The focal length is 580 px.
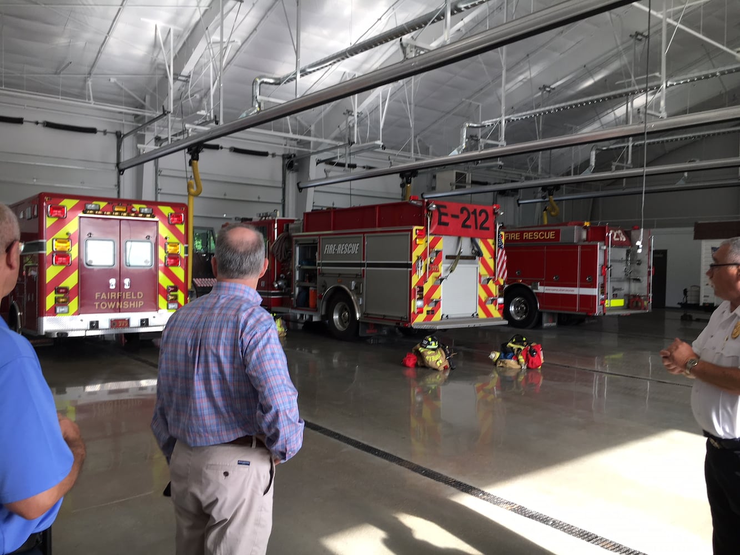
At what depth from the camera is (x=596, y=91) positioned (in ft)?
62.4

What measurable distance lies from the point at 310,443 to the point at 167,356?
10.2ft

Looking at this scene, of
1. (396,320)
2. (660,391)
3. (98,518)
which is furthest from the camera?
(396,320)

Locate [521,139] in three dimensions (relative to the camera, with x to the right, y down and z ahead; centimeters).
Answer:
(562, -512, 2156)

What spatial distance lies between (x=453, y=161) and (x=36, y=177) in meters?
10.5

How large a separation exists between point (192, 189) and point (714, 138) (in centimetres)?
2057

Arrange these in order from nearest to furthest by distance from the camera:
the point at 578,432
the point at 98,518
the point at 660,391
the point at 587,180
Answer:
1. the point at 98,518
2. the point at 578,432
3. the point at 660,391
4. the point at 587,180

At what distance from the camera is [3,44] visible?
1262 centimetres

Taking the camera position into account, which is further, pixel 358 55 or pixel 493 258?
pixel 358 55

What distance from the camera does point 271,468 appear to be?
2.08 m

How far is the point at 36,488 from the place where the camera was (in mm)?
1240

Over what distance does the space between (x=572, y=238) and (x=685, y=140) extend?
1429 cm

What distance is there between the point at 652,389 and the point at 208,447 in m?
6.90

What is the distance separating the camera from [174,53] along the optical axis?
43.8 feet

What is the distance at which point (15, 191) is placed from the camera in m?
14.4

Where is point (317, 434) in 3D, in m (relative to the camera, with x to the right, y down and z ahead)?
(-0.48, 1.42, 5.26)

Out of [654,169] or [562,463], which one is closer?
[562,463]

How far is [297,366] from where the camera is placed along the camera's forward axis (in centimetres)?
860

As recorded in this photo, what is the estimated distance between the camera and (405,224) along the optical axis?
9.87 metres

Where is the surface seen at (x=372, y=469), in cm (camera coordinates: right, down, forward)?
(2, 146, 441)

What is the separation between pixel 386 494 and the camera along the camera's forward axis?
395cm

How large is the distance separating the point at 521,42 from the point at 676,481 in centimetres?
1347

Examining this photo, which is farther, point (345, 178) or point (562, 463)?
point (345, 178)
